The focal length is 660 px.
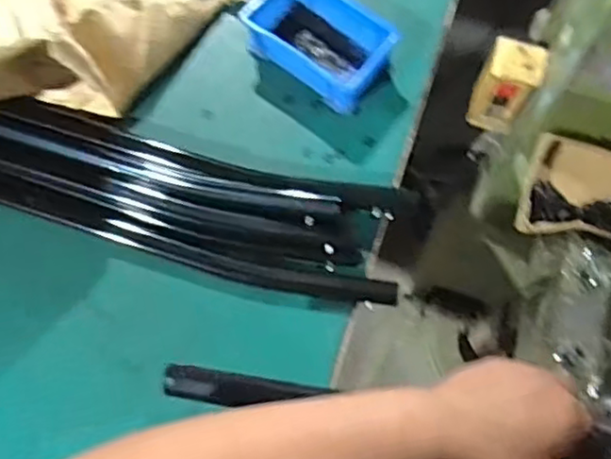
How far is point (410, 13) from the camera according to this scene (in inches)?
29.08

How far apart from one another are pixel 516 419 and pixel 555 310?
257mm

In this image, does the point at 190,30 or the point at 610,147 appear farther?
the point at 190,30

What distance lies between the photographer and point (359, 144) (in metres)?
0.704

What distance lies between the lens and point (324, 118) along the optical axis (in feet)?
2.351

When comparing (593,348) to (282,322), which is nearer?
(593,348)

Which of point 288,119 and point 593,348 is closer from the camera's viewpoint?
point 593,348

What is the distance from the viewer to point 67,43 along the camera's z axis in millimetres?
594

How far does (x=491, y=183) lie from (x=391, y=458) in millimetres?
543

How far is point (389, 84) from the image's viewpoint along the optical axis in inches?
28.60

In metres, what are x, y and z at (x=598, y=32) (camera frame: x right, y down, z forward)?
(0.233, -0.157, 0.510)

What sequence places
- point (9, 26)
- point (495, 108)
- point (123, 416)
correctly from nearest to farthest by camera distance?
point (9, 26) → point (123, 416) → point (495, 108)

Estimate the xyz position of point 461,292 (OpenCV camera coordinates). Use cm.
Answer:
(31.0, 12.3, 130.5)

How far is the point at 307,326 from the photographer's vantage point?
648 mm

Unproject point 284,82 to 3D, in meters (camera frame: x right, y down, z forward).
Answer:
(-0.023, -0.163, 0.732)

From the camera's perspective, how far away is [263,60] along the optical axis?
737 millimetres

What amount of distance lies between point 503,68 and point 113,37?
15.40 inches

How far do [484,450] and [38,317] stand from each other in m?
0.446

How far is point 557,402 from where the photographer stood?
1.285ft

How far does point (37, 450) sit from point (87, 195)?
24.1 cm

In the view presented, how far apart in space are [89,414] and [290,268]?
0.734ft

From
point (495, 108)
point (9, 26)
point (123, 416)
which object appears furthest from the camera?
point (495, 108)

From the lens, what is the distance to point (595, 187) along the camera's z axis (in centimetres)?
66.3
